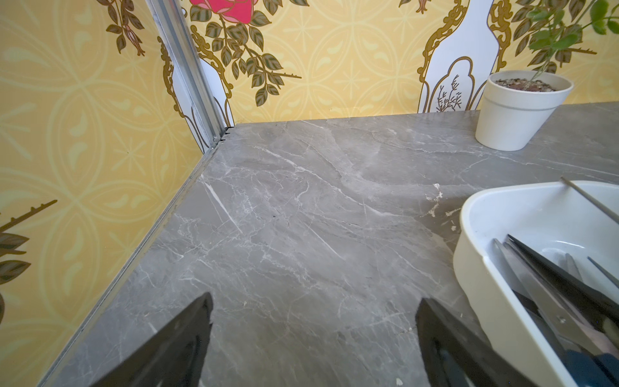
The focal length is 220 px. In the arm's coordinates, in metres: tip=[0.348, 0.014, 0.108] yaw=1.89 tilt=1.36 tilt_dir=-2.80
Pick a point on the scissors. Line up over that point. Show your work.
Scissors: at (564, 323)
Where the gripper would land: (326, 376)
Gap right in the picture ≈ 0.167 m
Gap up in the picture ≈ 0.018 m
Picture right, in the arm's axes = (cos(yaw), sin(yaw)) = (cos(1.89), sin(1.89)) = (-0.314, 0.949)
Picture up, in the arm's axes = (-sin(yaw), cos(yaw)) = (-0.949, -0.314)
Move = gap right × picture right + gap up × picture up = 0.167 × (-0.314, 0.949) + 0.018 × (-0.949, -0.314) = (-0.070, 0.153) m
Goal = tip + move = (0.348, 0.014) + (-0.070, 0.153) = (0.278, 0.167) m
Length of the move = √((-0.070)² + 0.153²) = 0.168 m
Lined up before moving (within 0.02 m)? 0.168 ≥ 0.02, so no
